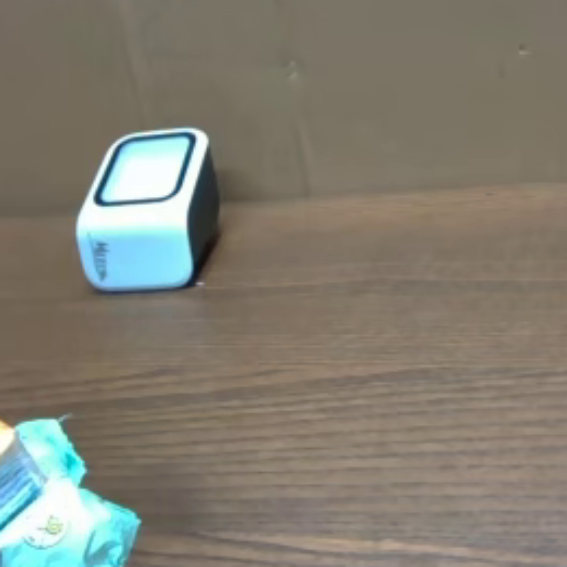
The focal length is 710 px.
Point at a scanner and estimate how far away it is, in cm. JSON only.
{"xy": [148, 211], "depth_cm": 51.8}
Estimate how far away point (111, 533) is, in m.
0.19
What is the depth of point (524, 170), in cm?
60.4
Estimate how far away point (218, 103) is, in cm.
63.3
